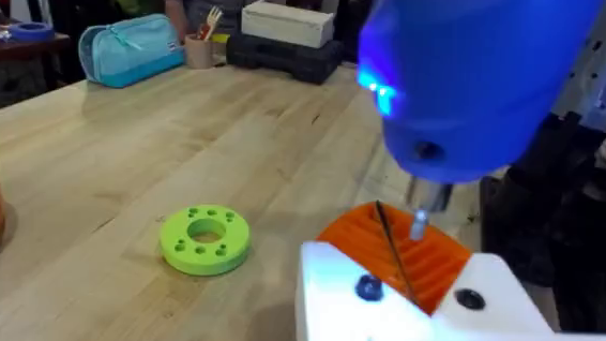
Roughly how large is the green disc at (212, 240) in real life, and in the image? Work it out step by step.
Real size ≈ 8.3 cm
Opposite edges: (161, 240), (248, 240)
Size in the image = 248 − 161 = 87 px
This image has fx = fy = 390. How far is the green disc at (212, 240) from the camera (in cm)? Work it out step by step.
Distance from the camera = focal length × real size / size in the image = 390 × 8.3 / 87 = 37.2 cm
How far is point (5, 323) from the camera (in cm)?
30.3
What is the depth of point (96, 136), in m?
0.55
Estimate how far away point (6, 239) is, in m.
0.37
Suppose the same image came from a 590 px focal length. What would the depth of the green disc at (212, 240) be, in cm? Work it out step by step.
Distance from the camera = focal length × real size / size in the image = 590 × 8.3 / 87 = 56.3 cm
